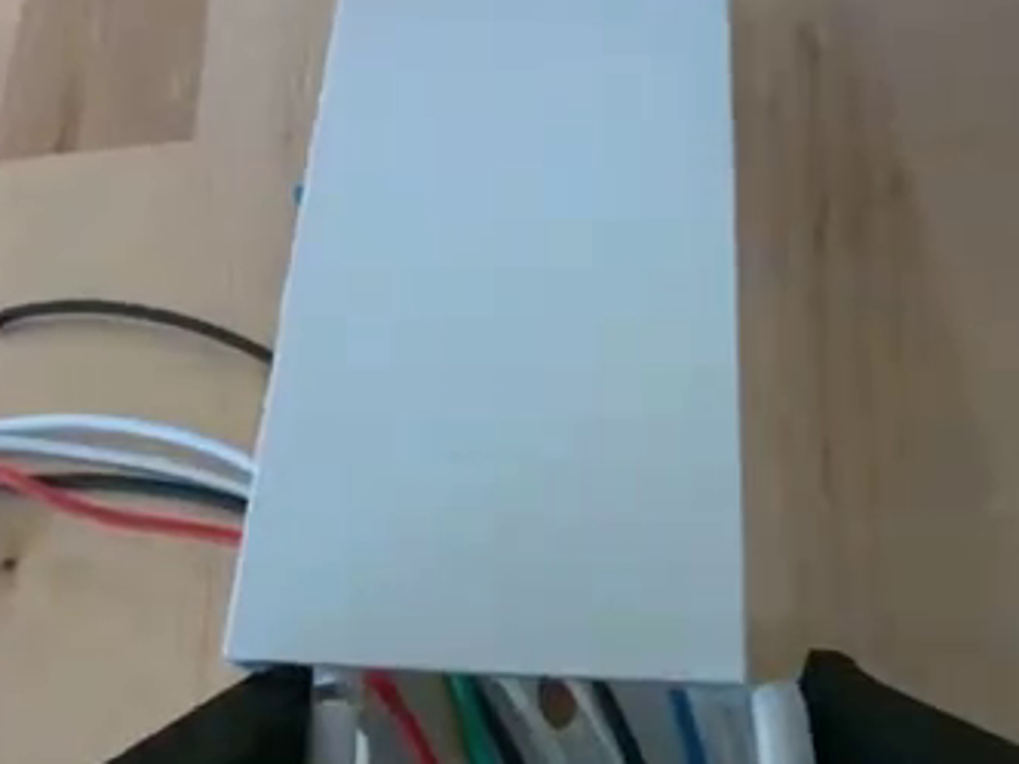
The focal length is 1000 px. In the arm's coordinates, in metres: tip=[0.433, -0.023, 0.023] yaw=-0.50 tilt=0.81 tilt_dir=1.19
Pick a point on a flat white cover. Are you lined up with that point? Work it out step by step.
Flat white cover: pixel (507, 311)
Going straight down, the gripper lands at: (545, 706)
Gap right in the picture ≈ -0.001 m
Gap up in the picture ≈ 0.038 m
Picture right, in the arm's axes = (cos(yaw), sin(yaw)) = (cos(-0.50), sin(-0.50)) = (0.878, -0.479)
Picture up, in the arm's axes = (-sin(yaw), cos(yaw)) = (0.479, 0.878)
Move = gap right · picture right + gap up · picture up = -0.001 · (0.878, -0.479) + 0.038 · (0.479, 0.878) = (0.017, 0.034) m
Goal = tip + move = (0.433, -0.023) + (0.017, 0.034) = (0.450, 0.011) m
Length of the move = √(0.017² + 0.034²) = 0.038 m
Lined up (within 0.02 m)? 0.038 ≥ 0.02, so no
